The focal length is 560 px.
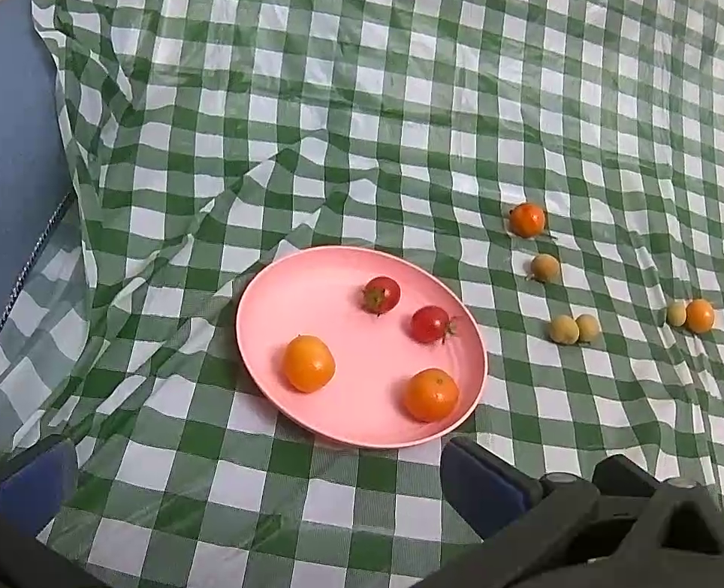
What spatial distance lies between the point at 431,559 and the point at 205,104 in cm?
49.9

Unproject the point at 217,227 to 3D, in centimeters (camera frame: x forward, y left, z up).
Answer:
(49.5, 13.1, 6.2)

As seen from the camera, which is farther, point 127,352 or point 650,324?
point 650,324

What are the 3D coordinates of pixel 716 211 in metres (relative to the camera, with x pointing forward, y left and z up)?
(0.671, -0.510, 0.116)

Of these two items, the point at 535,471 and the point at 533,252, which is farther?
the point at 533,252

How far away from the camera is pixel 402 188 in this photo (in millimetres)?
608

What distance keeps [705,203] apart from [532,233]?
0.32m

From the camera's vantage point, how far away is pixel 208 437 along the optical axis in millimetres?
352

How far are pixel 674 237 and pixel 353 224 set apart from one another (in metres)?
0.42

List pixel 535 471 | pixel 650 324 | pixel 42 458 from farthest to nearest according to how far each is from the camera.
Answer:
pixel 650 324 → pixel 535 471 → pixel 42 458

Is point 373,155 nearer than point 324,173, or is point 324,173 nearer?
point 324,173

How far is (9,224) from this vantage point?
330mm

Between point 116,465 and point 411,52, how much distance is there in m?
0.56

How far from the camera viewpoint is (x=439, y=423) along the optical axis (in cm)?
39.4

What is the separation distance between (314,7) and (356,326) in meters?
0.40

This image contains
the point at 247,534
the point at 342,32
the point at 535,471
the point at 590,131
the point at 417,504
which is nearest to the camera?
the point at 247,534

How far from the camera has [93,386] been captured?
34.4cm

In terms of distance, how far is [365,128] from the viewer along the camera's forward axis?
641 millimetres

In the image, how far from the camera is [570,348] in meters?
0.50

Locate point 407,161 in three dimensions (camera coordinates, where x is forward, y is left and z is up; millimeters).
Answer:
(642, -56, 155)

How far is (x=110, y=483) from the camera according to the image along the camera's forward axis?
30.5 cm

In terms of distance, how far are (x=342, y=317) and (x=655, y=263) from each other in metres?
0.43

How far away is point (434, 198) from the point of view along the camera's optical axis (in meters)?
0.61
